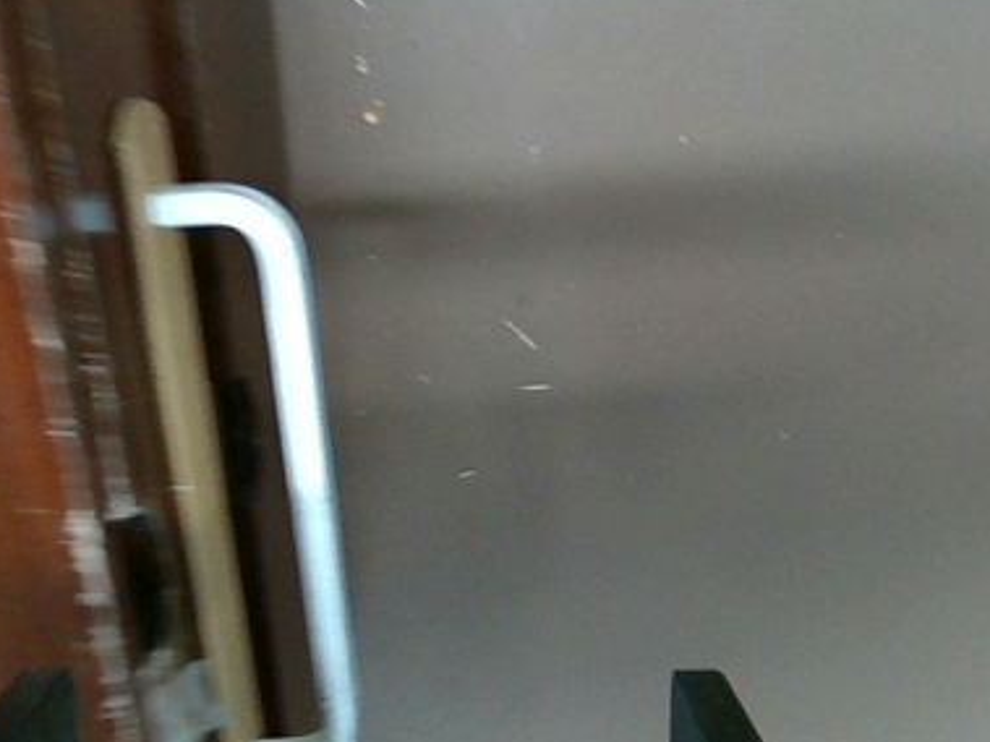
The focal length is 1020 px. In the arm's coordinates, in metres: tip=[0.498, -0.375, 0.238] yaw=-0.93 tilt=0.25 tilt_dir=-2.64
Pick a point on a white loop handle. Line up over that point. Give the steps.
White loop handle: at (304, 484)
Spot straight below the gripper: (431, 266)
Offset right in the image ≈ -0.025 m
Offset up in the image ≈ -0.006 m
Image right, in the arm's axes = (cos(yaw), sin(yaw)) = (cos(-0.93), sin(-0.93)) = (0.598, -0.802)
Image up, in the arm's axes = (-sin(yaw), cos(yaw)) = (0.802, 0.598)
Move = offset right × image right + offset up × image up = -0.025 × (0.598, -0.802) + (-0.006) × (0.802, 0.598) = (-0.020, 0.016) m
Goal = tip + move = (0.498, -0.375) + (-0.020, 0.016) = (0.478, -0.359) m
Distance to move = √((-0.020)² + 0.016²) = 0.026 m
Lined up before moving (within 0.02 m)? 0.026 ≥ 0.02, so no
